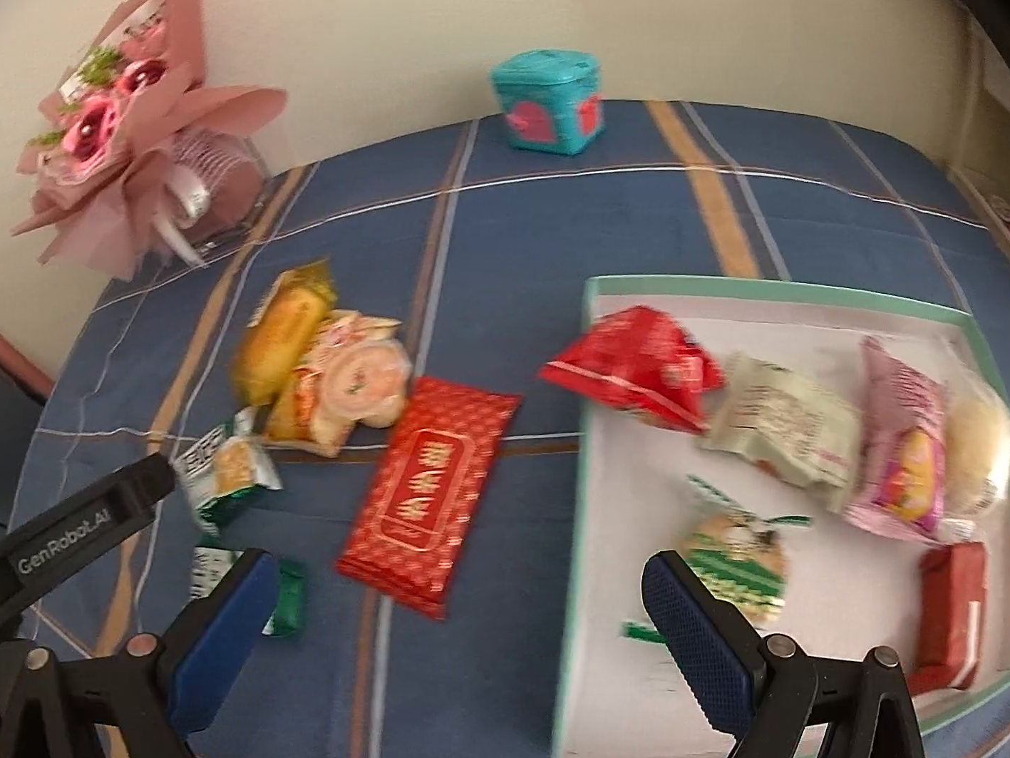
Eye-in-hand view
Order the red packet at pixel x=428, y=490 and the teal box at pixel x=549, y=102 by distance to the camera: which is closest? red packet
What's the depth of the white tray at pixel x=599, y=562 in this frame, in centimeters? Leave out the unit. 17.6
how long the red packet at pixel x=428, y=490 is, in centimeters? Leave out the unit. 11.6
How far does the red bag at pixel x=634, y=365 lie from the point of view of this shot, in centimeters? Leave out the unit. 15.9
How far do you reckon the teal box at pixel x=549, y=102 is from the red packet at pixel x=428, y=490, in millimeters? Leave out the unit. 311
